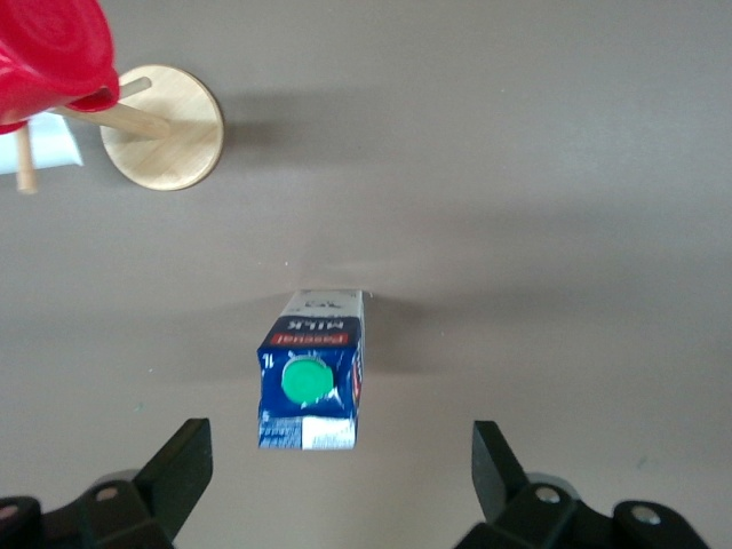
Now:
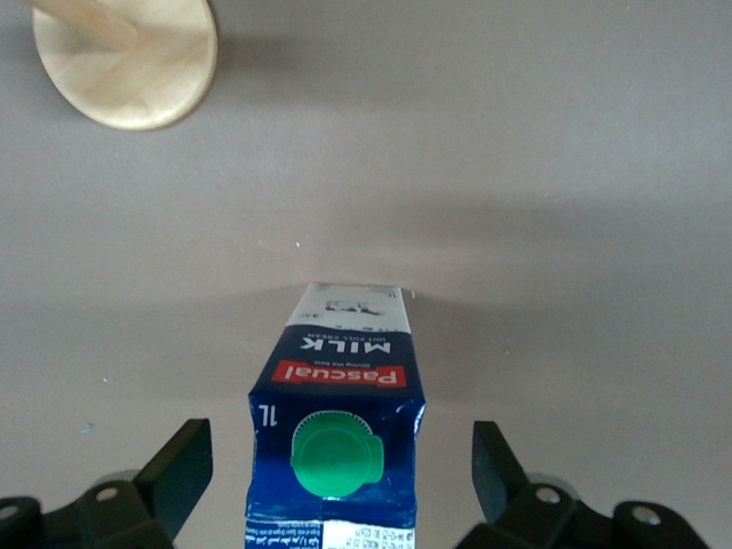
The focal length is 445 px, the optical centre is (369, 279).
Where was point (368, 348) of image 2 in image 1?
[329, 326]
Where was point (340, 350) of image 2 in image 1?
[311, 328]
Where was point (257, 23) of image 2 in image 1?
[250, 114]
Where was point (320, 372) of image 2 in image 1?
[298, 338]
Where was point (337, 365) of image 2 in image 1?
[309, 335]
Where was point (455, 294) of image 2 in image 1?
[402, 293]
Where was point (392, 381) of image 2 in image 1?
[340, 340]
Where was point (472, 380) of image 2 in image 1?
[420, 355]
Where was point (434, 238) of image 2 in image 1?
[383, 253]
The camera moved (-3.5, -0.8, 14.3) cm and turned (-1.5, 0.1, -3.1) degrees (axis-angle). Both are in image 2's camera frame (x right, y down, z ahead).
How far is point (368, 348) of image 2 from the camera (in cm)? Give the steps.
Same point in image 1: (329, 326)
Lens distortion: small
With the camera's turn undone = (329, 326) rotated by (1.5, -0.1, 3.1) degrees = (326, 312)
Shift in x = 326 - 368 = -42 px
Pixels from centre = 326 - 369 = -43 px
Depth = (focal length × move right - pixels from centre × move ahead) / shift = (445 × (-3.5) - (-43) × 14.3) / (-42) = (-1557.5 - (-614.9)) / (-42) = -942.6 / (-42) = 22.4 cm
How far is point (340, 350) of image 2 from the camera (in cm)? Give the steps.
Same point in image 1: (311, 328)
Lens distortion: small
With the camera's turn undone = (311, 328) rotated by (1.5, -0.1, 3.1) degrees = (308, 313)
Shift in y = 313 - 350 = -37 px
Pixels from centre = 313 - 279 = 34 px
Depth = (focal length × move down - pixels from centre × move ahead) / shift = (445 × (-0.8) - 34 × 14.3) / (-37) = (-356 - 486.2) / (-37) = -842.2 / (-37) = 22.8 cm
